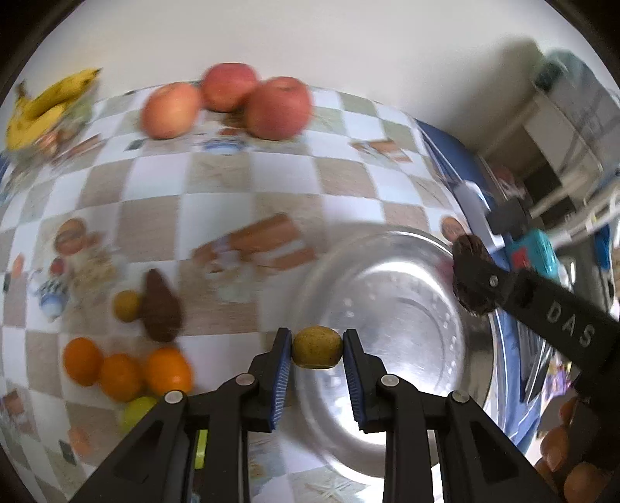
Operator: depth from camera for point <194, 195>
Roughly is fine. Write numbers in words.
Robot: nineteen centimetres
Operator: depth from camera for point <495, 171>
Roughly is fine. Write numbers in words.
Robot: forty-two centimetres
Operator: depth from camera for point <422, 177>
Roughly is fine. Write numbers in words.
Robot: thirty centimetres
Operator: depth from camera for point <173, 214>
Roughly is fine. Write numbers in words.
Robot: eighteen centimetres
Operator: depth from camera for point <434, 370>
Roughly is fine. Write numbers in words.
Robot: twenty-one centimetres
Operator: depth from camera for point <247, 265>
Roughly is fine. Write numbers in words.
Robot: eighteen centimetres
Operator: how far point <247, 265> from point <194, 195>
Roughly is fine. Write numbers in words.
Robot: eight centimetres
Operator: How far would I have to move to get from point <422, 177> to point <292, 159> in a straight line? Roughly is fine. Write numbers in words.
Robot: nineteen centimetres
